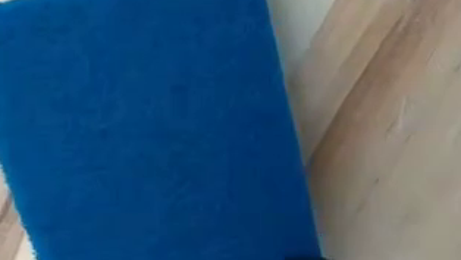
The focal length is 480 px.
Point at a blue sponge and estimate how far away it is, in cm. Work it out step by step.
Position in the image: (122, 69)
Edge pixels: (16, 206), (294, 133)
Apparent size = sqrt((294 - 16)^2 + (206 - 133)^2) = 287 px
True size: about 6.4 cm
Depth = focal length * true size / apparent size = 480 * 6.4 / 287 = 10.7 cm
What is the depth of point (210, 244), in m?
0.11
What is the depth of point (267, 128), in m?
0.10
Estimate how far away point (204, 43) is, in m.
0.10
